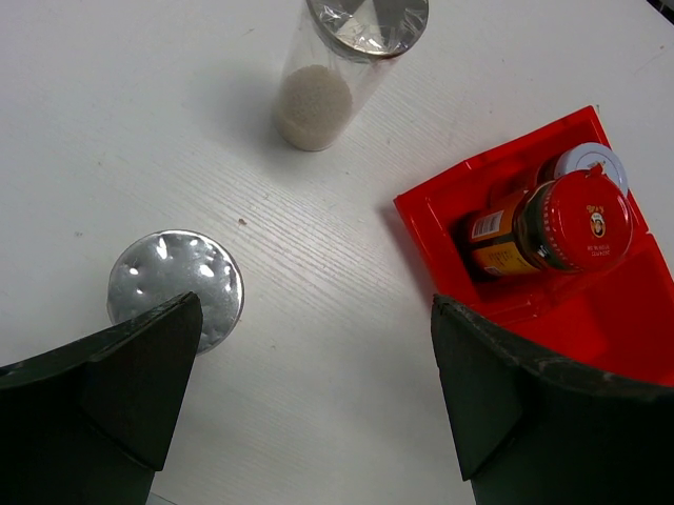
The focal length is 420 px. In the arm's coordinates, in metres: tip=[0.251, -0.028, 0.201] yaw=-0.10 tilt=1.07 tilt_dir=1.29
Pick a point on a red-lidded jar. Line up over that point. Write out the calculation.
Red-lidded jar: pixel (570, 225)
Where the gripper would land: (250, 312)
Offset right in the picture ≈ 0.175 m
Offset up in the picture ≈ 0.052 m
Picture right, in the arm's axes = (cos(yaw), sin(yaw)) = (cos(-0.10), sin(-0.10)) = (0.995, -0.100)
Picture up, in the arm's axes = (-sin(yaw), cos(yaw)) = (0.100, 0.995)
Move = offset right × picture right + offset up × picture up = 0.175 × (0.995, -0.100) + 0.052 × (0.100, 0.995) = (0.179, 0.034) m
Target = tip + move = (0.251, -0.028) + (0.179, 0.034) = (0.430, 0.006) m
Length of the move = √(0.179² + 0.034²) = 0.182 m
Lined up before moving (within 0.02 m)? 0.182 ≥ 0.02, so no
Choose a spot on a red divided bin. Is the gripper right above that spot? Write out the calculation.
Red divided bin: pixel (607, 320)
Where the gripper would land: (250, 312)
Offset right in the picture ≈ 0.351 m
Offset up in the picture ≈ -0.007 m
Picture right, in the arm's axes = (cos(yaw), sin(yaw)) = (cos(-0.10), sin(-0.10)) = (0.995, -0.100)
Picture up, in the arm's axes = (-sin(yaw), cos(yaw)) = (0.100, 0.995)
Move = offset right × picture right + offset up × picture up = 0.351 × (0.995, -0.100) + (-0.007) × (0.100, 0.995) = (0.349, -0.042) m
Target = tip + move = (0.251, -0.028) + (0.349, -0.042) = (0.600, -0.070) m
Length of the move = √(0.349² + (-0.042)²) = 0.352 m
Lined up (within 0.02 m)? 0.352 ≥ 0.02, so no
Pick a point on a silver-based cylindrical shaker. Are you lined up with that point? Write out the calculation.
Silver-based cylindrical shaker: pixel (348, 41)
Where the gripper would land: (250, 312)
Offset right in the picture ≈ 0.027 m
Offset up in the picture ≈ 0.135 m
Picture right, in the arm's axes = (cos(yaw), sin(yaw)) = (cos(-0.10), sin(-0.10)) = (0.995, -0.100)
Picture up, in the arm's axes = (-sin(yaw), cos(yaw)) = (0.100, 0.995)
Move = offset right × picture right + offset up × picture up = 0.027 × (0.995, -0.100) + 0.135 × (0.100, 0.995) = (0.040, 0.132) m
Target = tip + move = (0.251, -0.028) + (0.040, 0.132) = (0.291, 0.104) m
Length of the move = √(0.040² + 0.132²) = 0.138 m
Lined up (within 0.02 m)? 0.138 ≥ 0.02, so no
